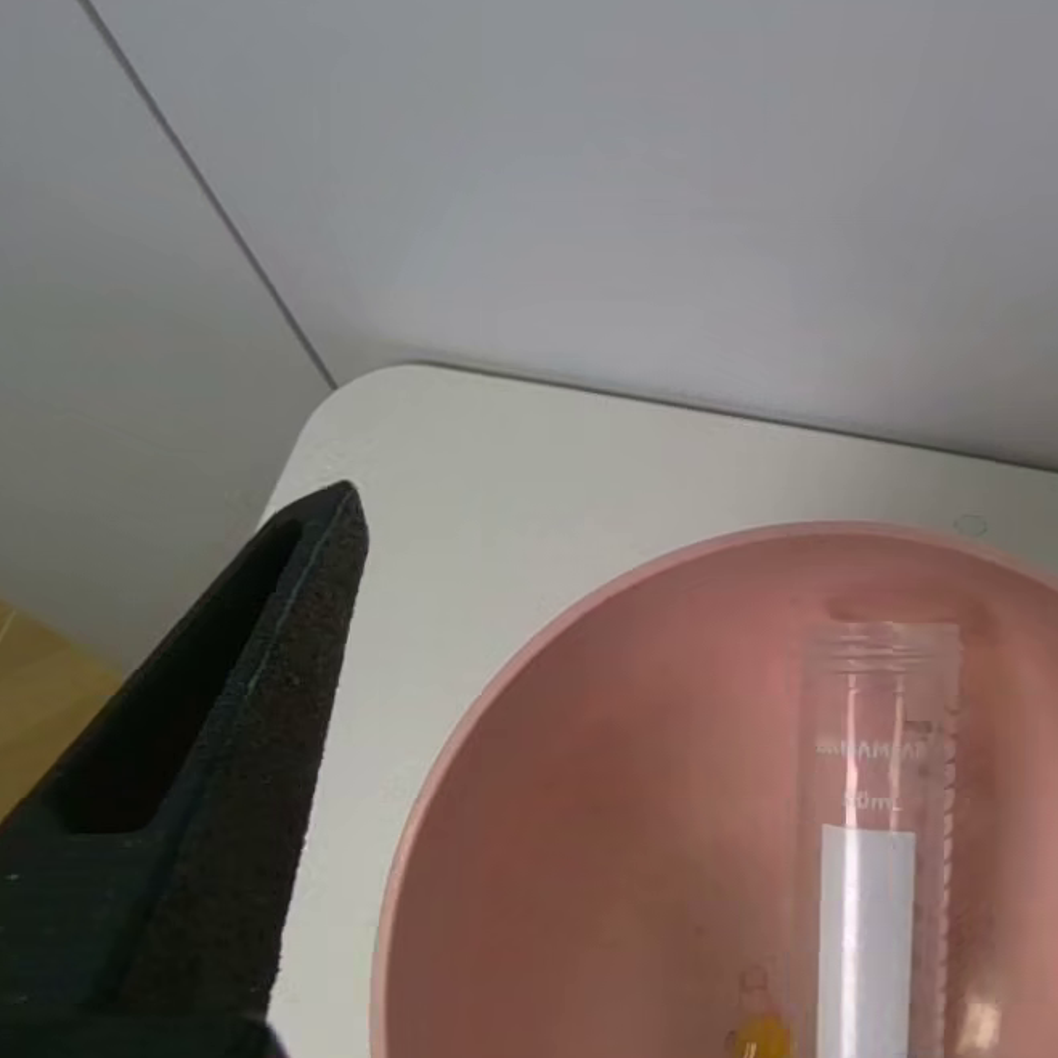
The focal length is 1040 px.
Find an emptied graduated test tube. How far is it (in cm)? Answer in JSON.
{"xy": [875, 663], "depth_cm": 19.2}
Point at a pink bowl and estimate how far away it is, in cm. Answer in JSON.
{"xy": [591, 885], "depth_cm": 21.6}
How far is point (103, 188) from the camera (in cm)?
26.6
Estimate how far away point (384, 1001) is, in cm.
16.2
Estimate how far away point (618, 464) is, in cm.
29.1
